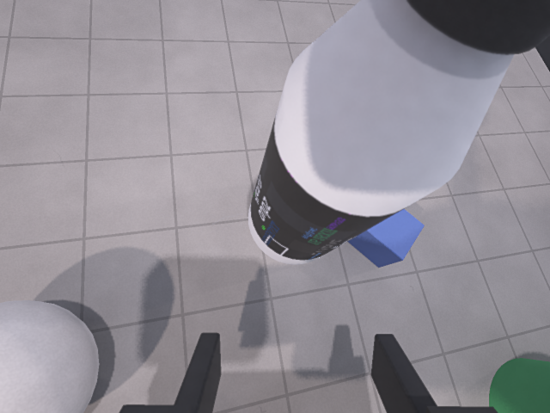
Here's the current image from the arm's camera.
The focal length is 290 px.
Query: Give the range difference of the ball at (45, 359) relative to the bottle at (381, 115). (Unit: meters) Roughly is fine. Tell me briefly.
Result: By about 0.03 meters.
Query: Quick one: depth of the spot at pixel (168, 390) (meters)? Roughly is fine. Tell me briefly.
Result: Maybe 0.13 meters.
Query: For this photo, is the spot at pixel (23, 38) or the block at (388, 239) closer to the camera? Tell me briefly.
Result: Closer: the block at (388, 239)
